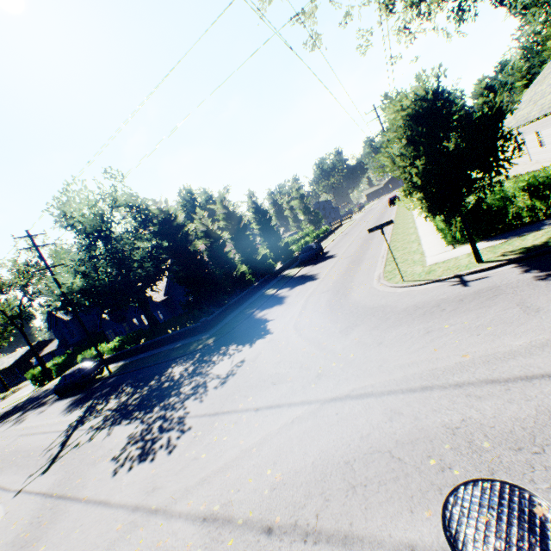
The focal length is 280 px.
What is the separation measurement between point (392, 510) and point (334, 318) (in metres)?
7.53

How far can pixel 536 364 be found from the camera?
466cm

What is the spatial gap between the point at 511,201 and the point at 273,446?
1287 cm

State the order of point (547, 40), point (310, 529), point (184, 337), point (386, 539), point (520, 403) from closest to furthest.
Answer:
point (386, 539)
point (310, 529)
point (520, 403)
point (184, 337)
point (547, 40)

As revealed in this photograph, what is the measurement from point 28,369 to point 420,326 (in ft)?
271

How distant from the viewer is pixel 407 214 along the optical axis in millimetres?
29109

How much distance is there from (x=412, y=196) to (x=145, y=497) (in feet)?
36.8

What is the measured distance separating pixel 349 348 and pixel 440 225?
338 inches

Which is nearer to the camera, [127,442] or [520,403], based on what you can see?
[520,403]

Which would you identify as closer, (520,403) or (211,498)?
(520,403)

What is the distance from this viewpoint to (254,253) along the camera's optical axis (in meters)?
30.2

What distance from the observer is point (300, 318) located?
42.3 ft

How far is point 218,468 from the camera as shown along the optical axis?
5.81m

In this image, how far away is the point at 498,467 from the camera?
349 centimetres

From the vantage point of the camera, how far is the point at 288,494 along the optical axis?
4.47m

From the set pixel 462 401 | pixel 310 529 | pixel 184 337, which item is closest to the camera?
pixel 310 529

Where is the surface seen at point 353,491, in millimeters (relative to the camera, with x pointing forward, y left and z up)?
(4043, -1143, -3165)

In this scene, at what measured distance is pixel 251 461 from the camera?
18.3 ft

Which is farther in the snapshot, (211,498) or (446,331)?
(446,331)

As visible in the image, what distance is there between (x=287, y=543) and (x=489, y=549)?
7.85 ft

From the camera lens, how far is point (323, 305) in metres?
13.2

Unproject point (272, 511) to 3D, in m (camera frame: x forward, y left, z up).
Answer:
(4.32, 0.05, -3.71)

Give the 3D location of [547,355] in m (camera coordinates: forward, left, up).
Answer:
(4.73, -4.66, -1.38)
